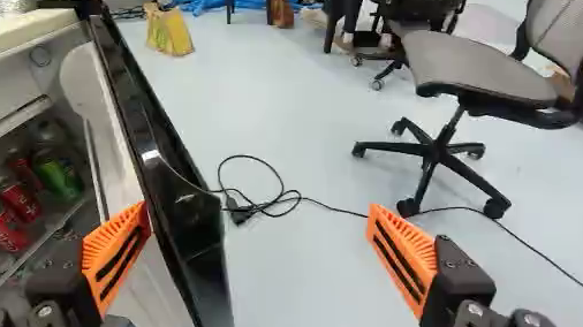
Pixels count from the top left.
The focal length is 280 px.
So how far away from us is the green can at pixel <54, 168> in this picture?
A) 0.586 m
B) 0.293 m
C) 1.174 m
A
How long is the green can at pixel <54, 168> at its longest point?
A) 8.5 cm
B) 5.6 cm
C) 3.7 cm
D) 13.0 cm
D
